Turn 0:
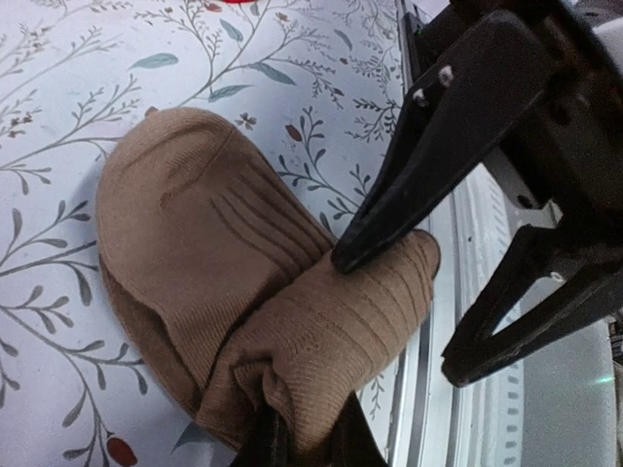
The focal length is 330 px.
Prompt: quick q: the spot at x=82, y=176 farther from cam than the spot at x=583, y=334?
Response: no

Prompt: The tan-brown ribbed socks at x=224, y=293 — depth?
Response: 9.6 centimeters

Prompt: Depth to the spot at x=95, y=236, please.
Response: 9.4 centimeters

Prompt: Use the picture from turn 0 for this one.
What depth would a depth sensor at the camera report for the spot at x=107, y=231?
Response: 8.5 centimeters

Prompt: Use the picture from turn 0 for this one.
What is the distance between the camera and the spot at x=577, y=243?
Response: 9.1 centimeters

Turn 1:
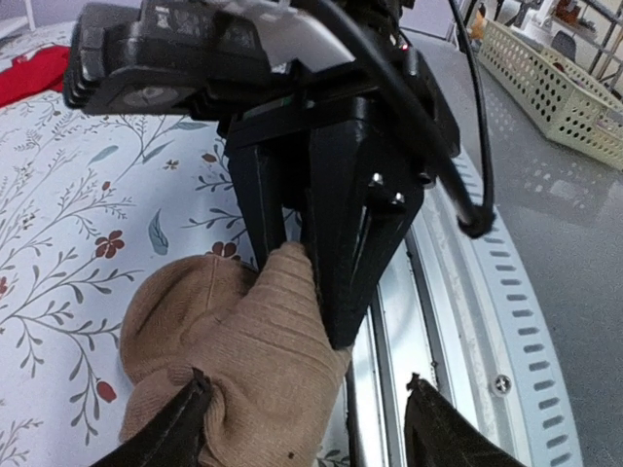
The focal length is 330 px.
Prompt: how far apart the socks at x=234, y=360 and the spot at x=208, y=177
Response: 13.3 centimeters

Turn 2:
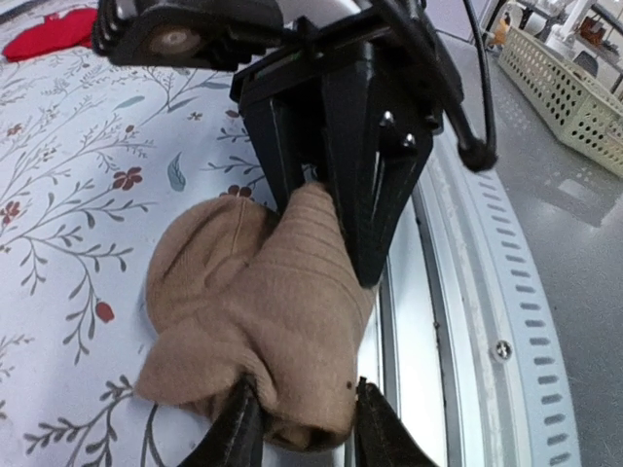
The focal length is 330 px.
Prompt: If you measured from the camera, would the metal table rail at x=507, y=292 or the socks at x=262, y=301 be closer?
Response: the socks

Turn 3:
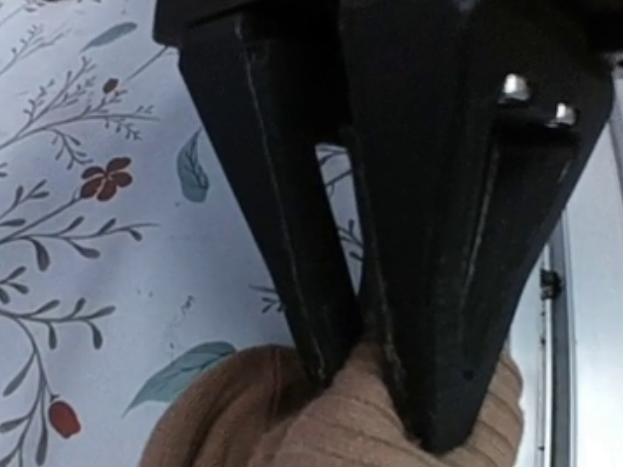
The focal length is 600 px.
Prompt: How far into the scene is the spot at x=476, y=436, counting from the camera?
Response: 9.8 centimeters

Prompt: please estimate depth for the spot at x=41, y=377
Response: 13.9 centimeters

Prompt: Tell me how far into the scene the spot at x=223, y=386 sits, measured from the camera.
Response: 13.0 centimeters

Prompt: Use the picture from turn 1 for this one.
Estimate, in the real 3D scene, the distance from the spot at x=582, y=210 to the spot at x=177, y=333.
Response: 34.9 centimeters

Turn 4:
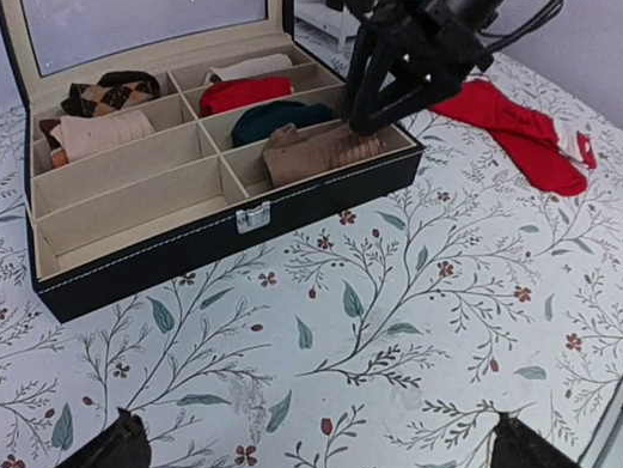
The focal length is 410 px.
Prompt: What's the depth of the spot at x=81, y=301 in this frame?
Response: 26.2 centimeters

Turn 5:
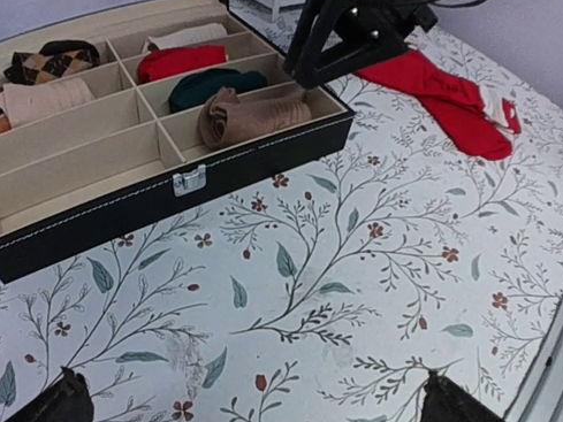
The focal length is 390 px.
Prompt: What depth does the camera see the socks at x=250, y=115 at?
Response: 32.0 centimeters

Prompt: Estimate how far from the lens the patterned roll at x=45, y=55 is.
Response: 34.4 centimeters

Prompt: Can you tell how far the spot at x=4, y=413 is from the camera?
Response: 19.2 centimeters

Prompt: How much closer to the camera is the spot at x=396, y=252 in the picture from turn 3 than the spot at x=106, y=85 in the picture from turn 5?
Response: 29.0 centimeters

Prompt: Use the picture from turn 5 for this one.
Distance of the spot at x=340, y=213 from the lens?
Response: 34.0 centimeters

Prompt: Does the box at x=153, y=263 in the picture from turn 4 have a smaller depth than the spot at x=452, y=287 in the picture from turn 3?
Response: no

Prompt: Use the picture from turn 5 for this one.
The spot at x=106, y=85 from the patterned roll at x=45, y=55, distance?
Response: 7.9 centimeters

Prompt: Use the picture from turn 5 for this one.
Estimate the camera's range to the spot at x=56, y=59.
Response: 34.0 centimeters

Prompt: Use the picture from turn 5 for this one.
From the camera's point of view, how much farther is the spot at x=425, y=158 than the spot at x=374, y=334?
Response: 13.3 centimeters

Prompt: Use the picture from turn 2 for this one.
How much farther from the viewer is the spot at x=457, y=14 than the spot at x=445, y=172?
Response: 29.1 centimeters

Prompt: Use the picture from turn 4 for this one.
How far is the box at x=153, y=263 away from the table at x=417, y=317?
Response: 19.8 centimeters

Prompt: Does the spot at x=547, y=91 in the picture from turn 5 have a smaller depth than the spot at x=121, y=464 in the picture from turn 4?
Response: no

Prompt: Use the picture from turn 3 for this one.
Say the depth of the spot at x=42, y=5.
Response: 24.8 centimeters

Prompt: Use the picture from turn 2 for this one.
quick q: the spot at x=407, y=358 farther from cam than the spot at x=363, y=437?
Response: yes

